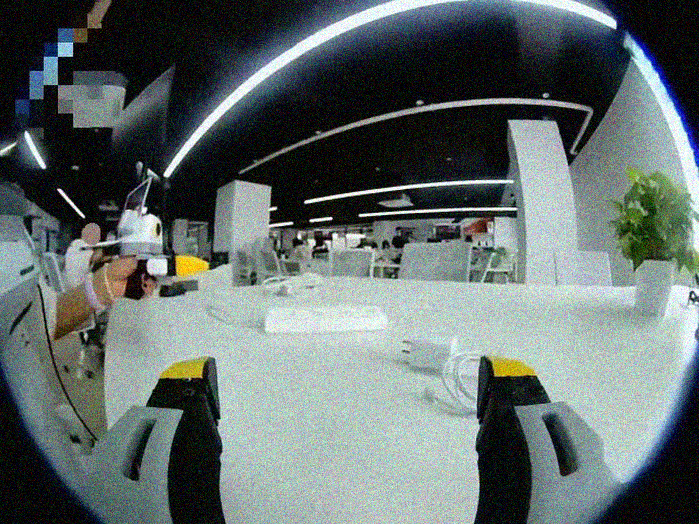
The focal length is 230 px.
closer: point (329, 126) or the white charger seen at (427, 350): white charger seen at (427, 350)
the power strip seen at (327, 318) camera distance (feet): 1.2
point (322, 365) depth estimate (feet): 0.8
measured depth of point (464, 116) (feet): 7.7
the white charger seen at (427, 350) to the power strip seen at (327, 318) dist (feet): 0.6
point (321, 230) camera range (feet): 17.2
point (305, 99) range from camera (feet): 7.8
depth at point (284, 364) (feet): 0.8
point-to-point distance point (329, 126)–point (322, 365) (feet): 11.1
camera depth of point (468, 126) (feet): 8.3
